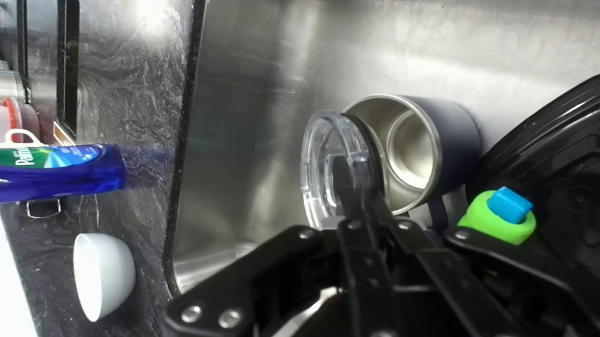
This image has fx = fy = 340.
When the sink at x=244, y=117 and pixel x=28, y=136 are compared by camera distance, the farther is pixel x=28, y=136.
The z-distance from the camera to pixel x=217, y=118 is 39.8 cm.
Pixel x=344, y=19 appears at a camera distance of 37.8 cm.
Pixel x=64, y=90 lies at roughly 69.5 cm from the camera.
